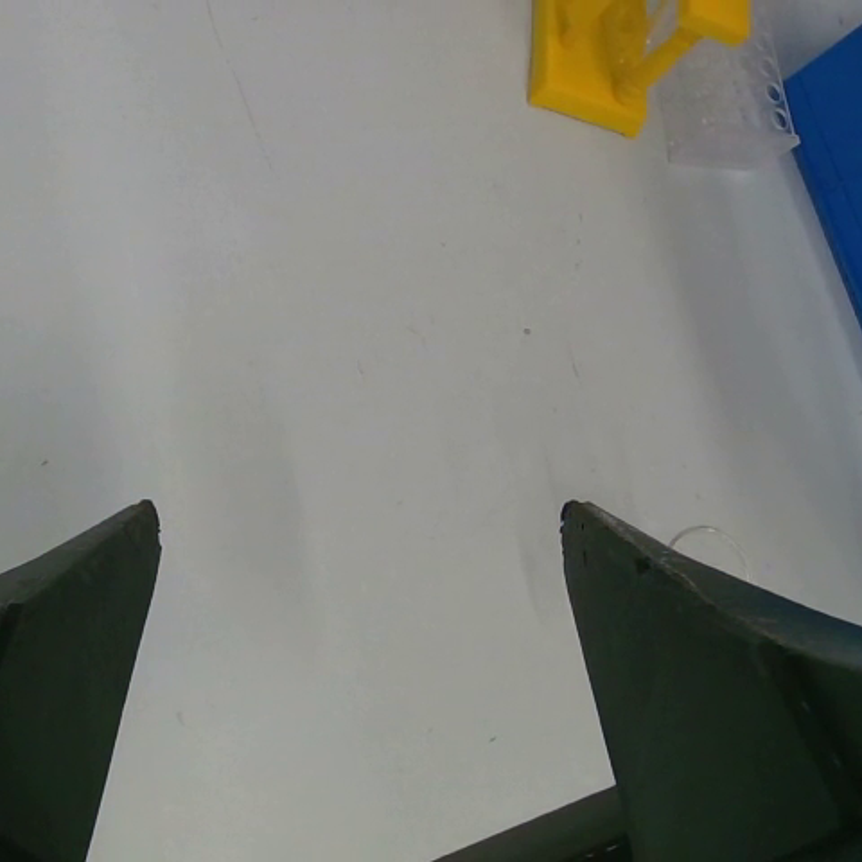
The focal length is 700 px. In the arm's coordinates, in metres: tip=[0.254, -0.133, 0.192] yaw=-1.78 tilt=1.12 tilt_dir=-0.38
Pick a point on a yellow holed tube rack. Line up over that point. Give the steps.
Yellow holed tube rack: pixel (600, 52)
Where the gripper would land: (231, 555)
Offset right in the picture: about 0.211 m
Offset up in the picture: about 0.302 m
Picture right, in the arm's axes = (cos(yaw), sin(yaw)) = (cos(-1.78), sin(-1.78)) = (-0.208, -0.978)
Picture up, in the arm's axes = (-sin(yaw), cos(yaw)) = (0.978, -0.208)
Move = offset right * picture right + offset up * picture up = 0.211 * (-0.208, -0.978) + 0.302 * (0.978, -0.208) = (0.251, -0.269) m
Target = tip + move = (0.254, -0.133) + (0.251, -0.269) = (0.505, -0.402) m
Length of the move = sqrt(0.251^2 + (-0.269)^2) = 0.368 m
Lined up already (within 0.02 m)? 0.368 >= 0.02, so no
